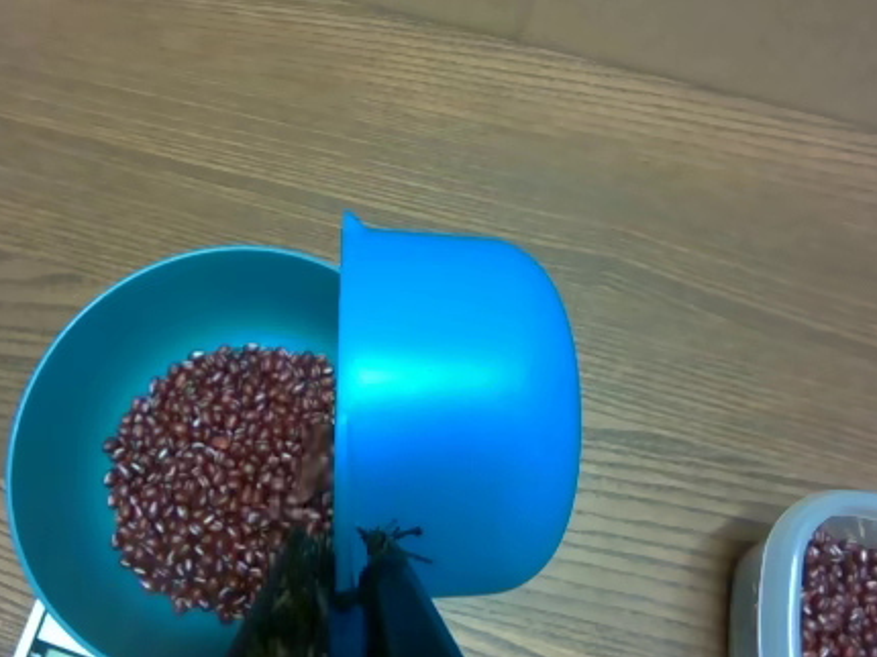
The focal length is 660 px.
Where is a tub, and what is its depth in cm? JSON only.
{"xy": [776, 578], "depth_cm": 26.7}
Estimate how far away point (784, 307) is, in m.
0.391
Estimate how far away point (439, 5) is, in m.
0.453
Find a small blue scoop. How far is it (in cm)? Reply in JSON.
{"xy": [459, 427], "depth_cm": 9.6}
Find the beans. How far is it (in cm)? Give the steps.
Location: (215, 476)
Edges: (216, 612), (221, 347)
Size in pixels = sqrt((221 - 216)^2 + (612 - 347)^2) = 265 px
Real size: about 11.8 cm
Distance = focal length * real size / size in pixels = 660 * 11.8 / 265 = 29.4 cm
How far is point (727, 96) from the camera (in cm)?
44.8
